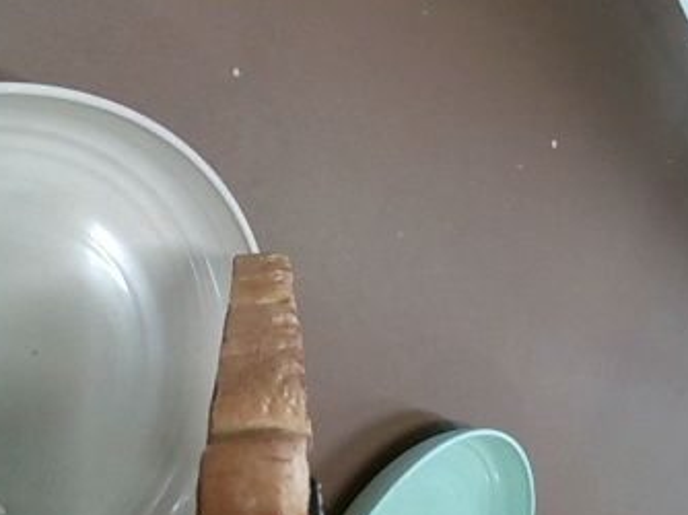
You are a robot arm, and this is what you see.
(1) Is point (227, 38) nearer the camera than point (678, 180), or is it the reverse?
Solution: Point (227, 38)
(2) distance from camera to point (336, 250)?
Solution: ~35.2 centimetres
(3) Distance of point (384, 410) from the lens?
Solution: ~40.9 centimetres
